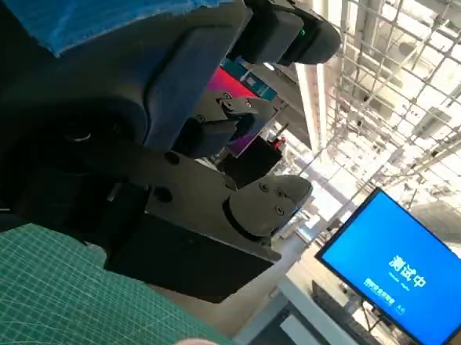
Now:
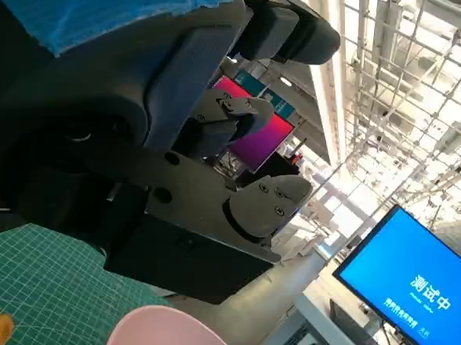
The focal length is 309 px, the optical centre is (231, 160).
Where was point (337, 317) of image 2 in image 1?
[319, 297]
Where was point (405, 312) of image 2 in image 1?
[383, 291]
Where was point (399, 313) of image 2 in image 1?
[378, 292]
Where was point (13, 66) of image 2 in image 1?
on the gripper
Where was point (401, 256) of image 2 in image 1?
[380, 238]
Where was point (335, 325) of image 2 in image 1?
[318, 305]
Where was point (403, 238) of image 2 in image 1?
[383, 220]
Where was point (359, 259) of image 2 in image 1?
[340, 241]
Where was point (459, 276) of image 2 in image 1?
[435, 255]
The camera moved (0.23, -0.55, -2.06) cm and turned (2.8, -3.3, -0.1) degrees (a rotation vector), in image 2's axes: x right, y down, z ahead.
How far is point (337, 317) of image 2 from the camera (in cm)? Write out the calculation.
Match in image 1: (319, 297)
Lens distortion: small
With the camera's turn undone = (319, 297) rotated by (-2.8, 3.3, 0.1) degrees = (341, 318)
Disparity in x = 341 − 337 = 4 px, too small to triangulate
Depth ≈ 97.4 cm
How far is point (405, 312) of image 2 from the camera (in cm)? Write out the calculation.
Match in image 1: (383, 291)
Lens distortion: small
With the camera's turn undone = (383, 291) rotated by (-2.8, 3.3, 0.1) degrees = (409, 314)
Disparity in x = 409 − 405 = 4 px, too small to triangulate
Depth ≈ 100.1 cm
